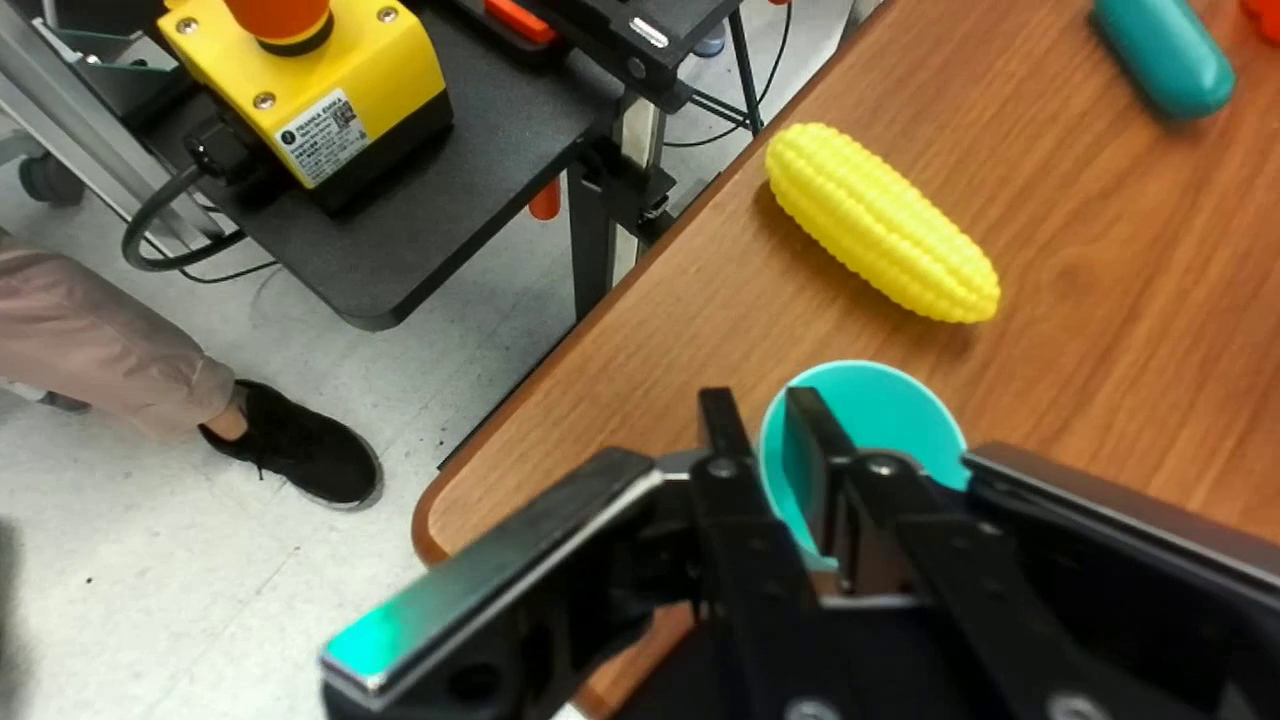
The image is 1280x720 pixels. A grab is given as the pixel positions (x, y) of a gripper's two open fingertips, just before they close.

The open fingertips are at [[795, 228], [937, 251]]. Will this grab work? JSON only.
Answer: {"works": false, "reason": "too_narrow"}

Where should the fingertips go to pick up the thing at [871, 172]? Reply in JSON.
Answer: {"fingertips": [[819, 331], [915, 159]]}

